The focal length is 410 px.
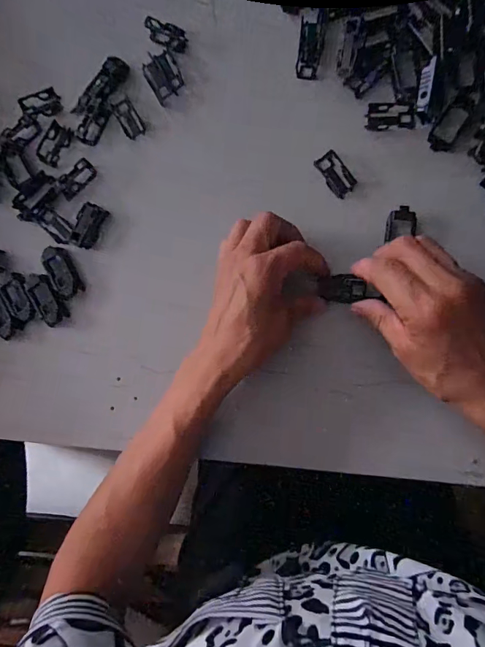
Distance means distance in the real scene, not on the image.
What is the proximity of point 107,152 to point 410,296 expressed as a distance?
1.003ft

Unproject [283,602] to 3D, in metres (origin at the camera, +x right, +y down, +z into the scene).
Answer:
(0.022, 0.153, 0.226)

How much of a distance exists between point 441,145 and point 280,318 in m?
0.203

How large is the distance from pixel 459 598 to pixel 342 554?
0.371 feet

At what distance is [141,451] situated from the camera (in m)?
0.310

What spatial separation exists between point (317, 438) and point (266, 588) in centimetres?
14.4

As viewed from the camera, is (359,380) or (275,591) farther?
(359,380)

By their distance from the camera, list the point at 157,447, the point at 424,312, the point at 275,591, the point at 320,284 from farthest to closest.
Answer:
the point at 320,284 > the point at 157,447 > the point at 424,312 > the point at 275,591

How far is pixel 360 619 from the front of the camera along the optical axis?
21.0 centimetres

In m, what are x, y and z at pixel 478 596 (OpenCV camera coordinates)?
(0.132, 0.153, 0.230)

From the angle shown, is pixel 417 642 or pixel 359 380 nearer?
pixel 417 642

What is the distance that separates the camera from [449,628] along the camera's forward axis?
8.15 inches

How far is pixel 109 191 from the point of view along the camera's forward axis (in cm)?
38.7

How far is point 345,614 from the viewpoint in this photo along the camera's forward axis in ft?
0.711

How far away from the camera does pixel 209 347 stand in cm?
30.4

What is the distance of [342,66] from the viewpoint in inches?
13.89

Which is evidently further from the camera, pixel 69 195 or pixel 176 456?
pixel 69 195

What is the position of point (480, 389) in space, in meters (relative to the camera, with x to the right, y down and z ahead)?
(0.158, 0.044, 0.273)

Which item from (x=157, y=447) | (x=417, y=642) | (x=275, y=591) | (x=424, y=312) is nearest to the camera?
(x=417, y=642)

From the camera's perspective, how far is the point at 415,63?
35.4 centimetres

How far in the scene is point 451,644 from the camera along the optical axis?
203 millimetres

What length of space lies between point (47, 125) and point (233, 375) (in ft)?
1.011

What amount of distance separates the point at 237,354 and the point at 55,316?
18.6cm
